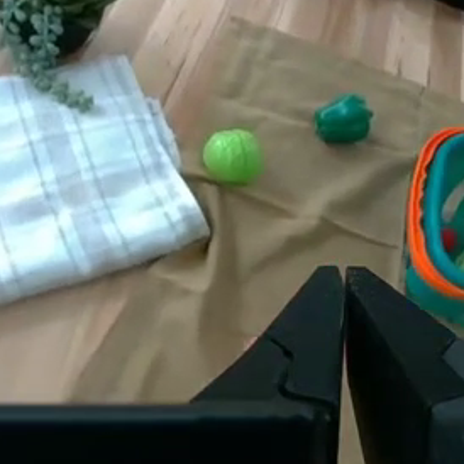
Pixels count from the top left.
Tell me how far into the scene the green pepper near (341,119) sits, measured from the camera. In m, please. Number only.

0.535

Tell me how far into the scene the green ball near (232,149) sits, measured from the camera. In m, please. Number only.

0.472

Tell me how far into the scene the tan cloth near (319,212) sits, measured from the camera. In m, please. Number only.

0.504

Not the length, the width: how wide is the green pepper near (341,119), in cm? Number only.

5.4

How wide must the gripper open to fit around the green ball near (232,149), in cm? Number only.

5.0

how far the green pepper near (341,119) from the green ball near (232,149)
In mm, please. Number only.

121

